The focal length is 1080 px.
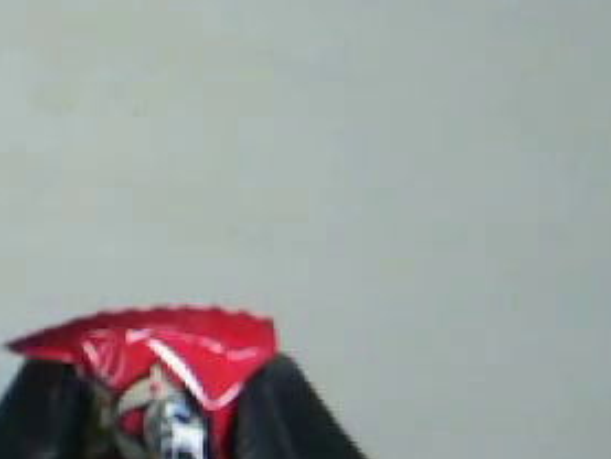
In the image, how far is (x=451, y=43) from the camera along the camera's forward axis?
1.671ft

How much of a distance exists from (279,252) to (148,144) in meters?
0.068

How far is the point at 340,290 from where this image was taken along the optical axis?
17.51 inches

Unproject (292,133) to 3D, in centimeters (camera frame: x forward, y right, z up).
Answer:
(46.3, -0.5, 4.1)

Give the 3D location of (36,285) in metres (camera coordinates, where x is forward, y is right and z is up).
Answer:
(0.402, -0.101, -0.022)

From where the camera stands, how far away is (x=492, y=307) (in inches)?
18.38

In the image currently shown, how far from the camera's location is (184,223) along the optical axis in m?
0.430

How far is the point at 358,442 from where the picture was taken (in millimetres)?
426

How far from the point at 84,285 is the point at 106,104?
0.256ft

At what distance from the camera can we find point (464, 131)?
0.493m

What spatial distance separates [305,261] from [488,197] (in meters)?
0.093

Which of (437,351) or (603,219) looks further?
(603,219)

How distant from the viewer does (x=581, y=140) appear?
513mm

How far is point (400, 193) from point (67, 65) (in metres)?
0.151

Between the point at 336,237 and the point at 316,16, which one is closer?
the point at 336,237

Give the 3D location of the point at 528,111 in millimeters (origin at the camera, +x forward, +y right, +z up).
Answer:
(510, 100, 54)

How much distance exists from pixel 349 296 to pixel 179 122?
0.099 m

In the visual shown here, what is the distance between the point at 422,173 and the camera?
47.9 centimetres

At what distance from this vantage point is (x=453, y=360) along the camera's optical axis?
45.2cm

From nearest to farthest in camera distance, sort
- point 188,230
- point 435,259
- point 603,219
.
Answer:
point 188,230 < point 435,259 < point 603,219

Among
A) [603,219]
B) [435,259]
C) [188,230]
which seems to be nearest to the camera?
[188,230]

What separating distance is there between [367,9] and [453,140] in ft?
0.234

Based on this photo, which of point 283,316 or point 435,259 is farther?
point 435,259
